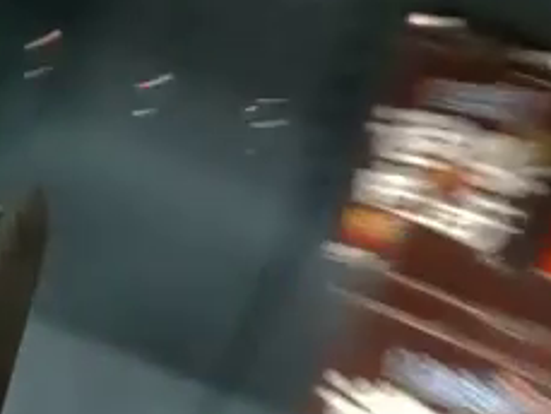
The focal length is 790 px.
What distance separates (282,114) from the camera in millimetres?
471

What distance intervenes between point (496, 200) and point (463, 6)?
0.097 meters

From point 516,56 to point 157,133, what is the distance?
21.5 centimetres

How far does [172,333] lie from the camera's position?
38.5cm

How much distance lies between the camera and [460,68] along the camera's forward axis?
36.5cm

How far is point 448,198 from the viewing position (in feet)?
1.304

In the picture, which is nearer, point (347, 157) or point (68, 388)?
point (68, 388)

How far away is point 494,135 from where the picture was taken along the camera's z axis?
368mm

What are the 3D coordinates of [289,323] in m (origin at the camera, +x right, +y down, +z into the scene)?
(0.008, 0.060, 0.402)

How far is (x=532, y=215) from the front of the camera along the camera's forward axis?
0.392 metres

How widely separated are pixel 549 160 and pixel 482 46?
0.063m

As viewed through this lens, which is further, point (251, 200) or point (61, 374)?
point (251, 200)

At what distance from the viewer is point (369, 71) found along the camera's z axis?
0.430 m

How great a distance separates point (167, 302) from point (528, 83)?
20.4 centimetres

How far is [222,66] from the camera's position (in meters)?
0.464

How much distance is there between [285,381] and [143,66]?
0.706ft

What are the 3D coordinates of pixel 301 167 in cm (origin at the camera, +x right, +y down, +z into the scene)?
(1.7, -2.4, 48.0)

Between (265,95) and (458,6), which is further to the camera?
(265,95)

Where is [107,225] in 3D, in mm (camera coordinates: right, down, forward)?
(-90, 10, 424)

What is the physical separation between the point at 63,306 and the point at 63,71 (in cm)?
17.1

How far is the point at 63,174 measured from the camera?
1.457 ft
